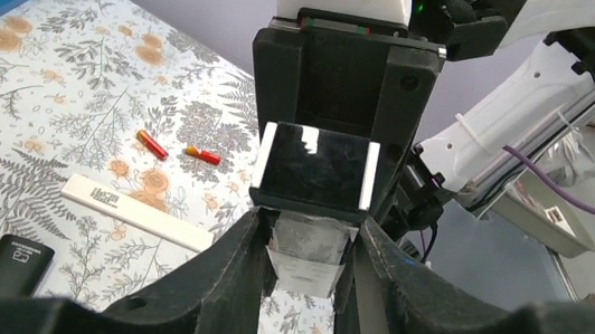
How far away from the viewer does the black remote sit? Roughly 323 mm.
so is the black remote left of the tool tip or what Yes.
